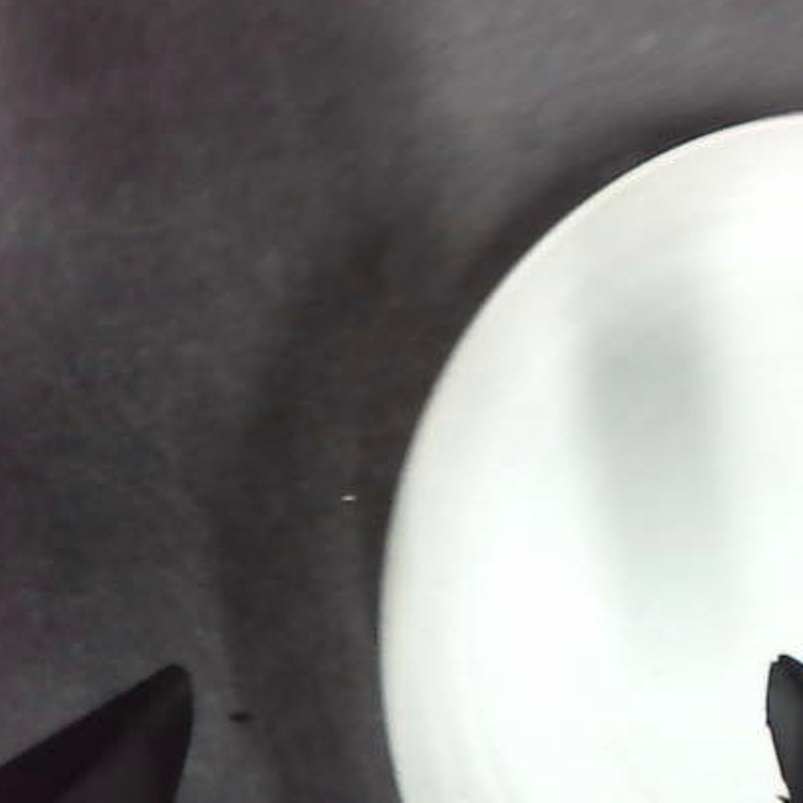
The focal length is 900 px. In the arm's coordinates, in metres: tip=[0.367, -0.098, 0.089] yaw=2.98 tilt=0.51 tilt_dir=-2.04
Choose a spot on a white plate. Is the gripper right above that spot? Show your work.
White plate: pixel (768, 489)
Where the gripper would land: (448, 658)
Offset right in the image ≈ 0.072 m
Offset up in the image ≈ 0.034 m
Image right, in the arm's axes = (cos(yaw), sin(yaw)) = (cos(2.98), sin(2.98)) = (-0.987, 0.161)
Image up, in the arm's axes = (-sin(yaw), cos(yaw)) = (-0.161, -0.987)
Move = offset right × image right + offset up × image up = 0.072 × (-0.987, 0.161) + 0.034 × (-0.161, -0.987) = (-0.077, -0.022) m
New position = tip + move = (0.367, -0.098) + (-0.077, -0.022) = (0.290, -0.120) m
Length of the move = √((-0.077)² + (-0.022)²) = 0.080 m
Lined up (within 0.02 m)? 0.080 ≥ 0.02, so no
